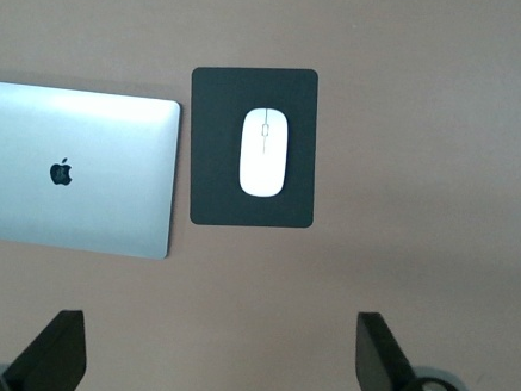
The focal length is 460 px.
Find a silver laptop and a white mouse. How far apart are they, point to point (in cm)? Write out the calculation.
Silver laptop: at (59, 167), depth ~ 61.2 cm
White mouse: at (265, 125), depth ~ 59.4 cm
Gap across the image ~ 27.8 cm
Depth gap = 61.2 - 59.4 = 1.8 cm
Distance = sqrt(gap across the image**2 + depth gap**2) = sqrt(27.8**2 + 1.8**2) = 27.9 cm
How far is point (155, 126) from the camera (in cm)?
60.2
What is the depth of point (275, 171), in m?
0.598
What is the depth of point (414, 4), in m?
0.585
